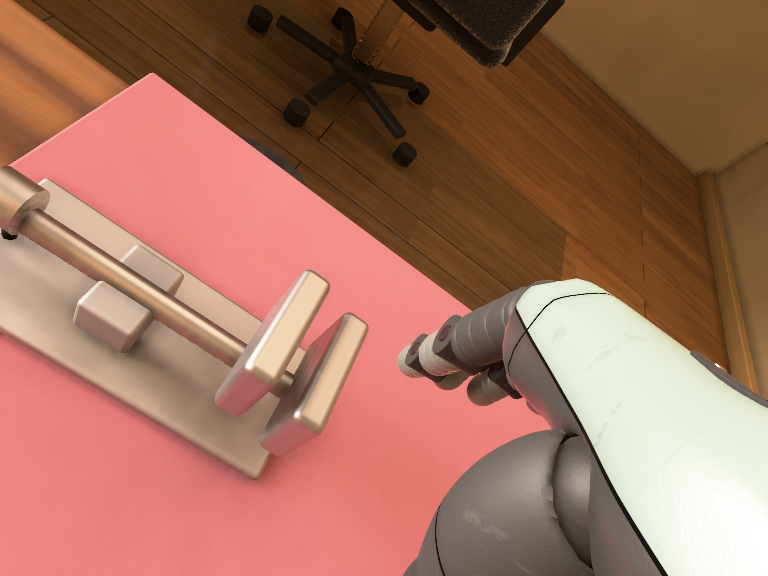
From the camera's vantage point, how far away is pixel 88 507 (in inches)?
9.89

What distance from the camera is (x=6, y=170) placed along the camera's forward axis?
0.843 ft

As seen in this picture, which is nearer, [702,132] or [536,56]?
[536,56]

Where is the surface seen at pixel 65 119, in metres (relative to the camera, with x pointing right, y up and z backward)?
(-0.214, 0.113, -0.354)

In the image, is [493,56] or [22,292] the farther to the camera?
[493,56]

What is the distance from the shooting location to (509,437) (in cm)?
42.2

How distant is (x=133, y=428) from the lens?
0.912 ft

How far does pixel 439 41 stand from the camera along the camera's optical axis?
8.038ft

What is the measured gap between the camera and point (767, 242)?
2809 millimetres

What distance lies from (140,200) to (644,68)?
142.62 inches

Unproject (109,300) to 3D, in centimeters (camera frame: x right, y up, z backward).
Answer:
(-14.2, -0.6, -27.2)

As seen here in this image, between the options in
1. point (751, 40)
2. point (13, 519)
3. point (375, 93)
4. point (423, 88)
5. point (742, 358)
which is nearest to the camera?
point (13, 519)

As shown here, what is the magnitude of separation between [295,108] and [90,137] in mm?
1309

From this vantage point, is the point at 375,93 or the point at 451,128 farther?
the point at 451,128

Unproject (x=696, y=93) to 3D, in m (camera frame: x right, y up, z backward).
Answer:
(1.921, 1.196, -3.241)

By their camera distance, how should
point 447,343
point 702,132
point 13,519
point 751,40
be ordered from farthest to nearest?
point 702,132, point 751,40, point 13,519, point 447,343

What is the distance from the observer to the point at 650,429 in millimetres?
80

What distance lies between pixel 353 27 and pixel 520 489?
6.880ft

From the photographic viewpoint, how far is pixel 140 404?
0.28 m

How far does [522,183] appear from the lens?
2229 millimetres

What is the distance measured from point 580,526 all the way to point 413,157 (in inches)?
69.71

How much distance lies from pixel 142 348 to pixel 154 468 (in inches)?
2.58

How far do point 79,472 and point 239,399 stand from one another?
3.38 inches
